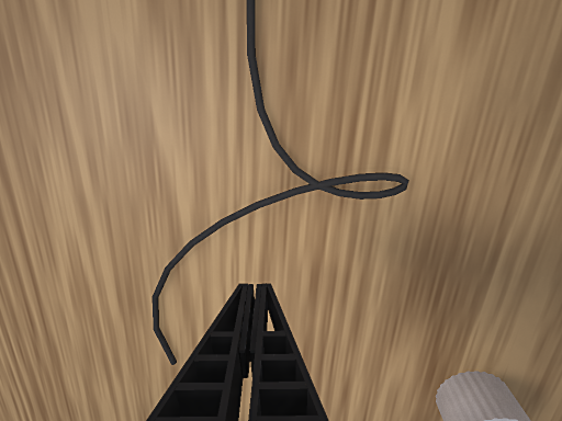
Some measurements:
left or right of the gripper, the cap? Tell me briefly.
Answer:
Right, as far as I can tell.
Give the two-axis move, ignoring depth, that centers the gripper on the spot at (x=195, y=49). Measure in inches. Answer in a sentence.
Answer:
Move the gripper 1.3 inches left and 2.9 inches up.
Give me the in-plane correction for aiming the gripper at the spot at (x=74, y=11). Measure in inches. Answer in a sentence.
Answer:
Translate 3.8 inches left and 3.6 inches up.
Measure the sideways offset of the spot at (x=94, y=202) from the jaws. Measure in inches. Tell me briefly.
Answer:
Maybe 4.2 inches left.
How far in front of the end effector tip, along its axis, is the cap? Measure in inches. Tell me briefly.
Answer:
The cap: 1.1 inches.
Along the approach axis only, how far from the fingertips to the spot at (x=195, y=49)? Measure in inches. Tell me briefly.
Answer:
3.7 inches from the fingertips.
How far is the cap displaced vertically from the end effector's aim, in the end effector frame? Measure in inches. Tell me briefly.
Answer:
Should be 4.3 inches down.
